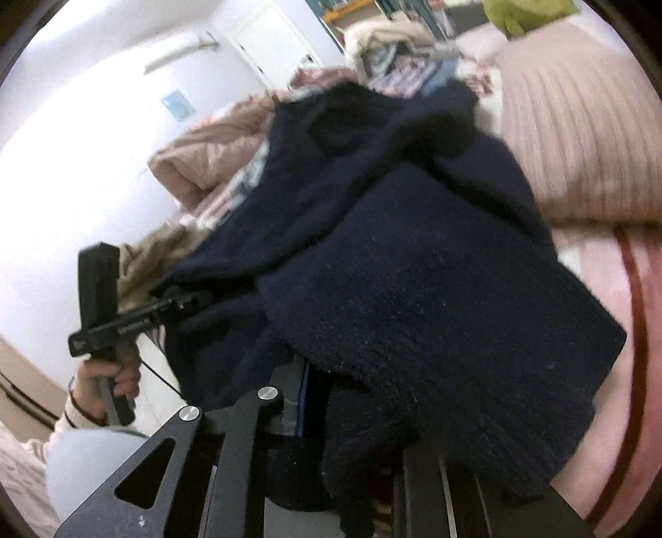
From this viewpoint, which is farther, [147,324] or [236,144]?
[236,144]

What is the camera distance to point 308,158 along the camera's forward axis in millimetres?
307

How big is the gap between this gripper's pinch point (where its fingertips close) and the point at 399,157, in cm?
15.3

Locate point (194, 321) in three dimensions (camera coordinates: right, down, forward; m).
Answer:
(-0.130, 0.040, 0.228)

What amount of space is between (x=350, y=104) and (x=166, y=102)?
2863 millimetres

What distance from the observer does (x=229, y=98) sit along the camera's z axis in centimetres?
241.2

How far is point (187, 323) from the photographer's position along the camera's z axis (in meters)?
0.231

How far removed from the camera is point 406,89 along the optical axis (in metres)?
0.523

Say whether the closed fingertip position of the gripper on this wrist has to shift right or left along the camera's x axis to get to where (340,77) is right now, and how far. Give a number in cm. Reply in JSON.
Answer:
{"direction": "right", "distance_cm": 6.8}

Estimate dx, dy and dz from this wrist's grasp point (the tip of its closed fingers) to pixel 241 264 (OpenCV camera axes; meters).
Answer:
(-0.078, -0.052, 0.099)

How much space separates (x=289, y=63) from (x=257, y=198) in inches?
135.27

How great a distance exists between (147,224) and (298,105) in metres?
2.315

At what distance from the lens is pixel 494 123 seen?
0.213 meters

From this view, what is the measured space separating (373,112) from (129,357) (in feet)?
1.543

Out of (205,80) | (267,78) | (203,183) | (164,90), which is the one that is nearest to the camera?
(203,183)

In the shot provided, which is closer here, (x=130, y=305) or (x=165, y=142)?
(x=130, y=305)

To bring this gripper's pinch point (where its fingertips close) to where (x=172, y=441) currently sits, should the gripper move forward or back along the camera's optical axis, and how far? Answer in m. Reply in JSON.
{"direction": "back", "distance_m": 0.072}

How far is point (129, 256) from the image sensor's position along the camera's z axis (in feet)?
1.236

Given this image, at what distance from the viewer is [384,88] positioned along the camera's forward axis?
65.9 cm

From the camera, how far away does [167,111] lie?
188.4 cm

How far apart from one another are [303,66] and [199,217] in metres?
3.023

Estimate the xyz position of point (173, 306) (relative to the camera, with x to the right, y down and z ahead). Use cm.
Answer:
(-15.6, 2.7, 23.0)

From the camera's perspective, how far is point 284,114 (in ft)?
1.145

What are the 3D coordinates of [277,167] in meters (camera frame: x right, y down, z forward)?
(-0.061, -0.144, 0.298)

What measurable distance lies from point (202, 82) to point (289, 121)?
122.63 inches

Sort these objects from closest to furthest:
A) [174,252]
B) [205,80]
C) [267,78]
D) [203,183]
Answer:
[174,252] < [203,183] < [205,80] < [267,78]

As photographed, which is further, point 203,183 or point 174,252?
point 203,183
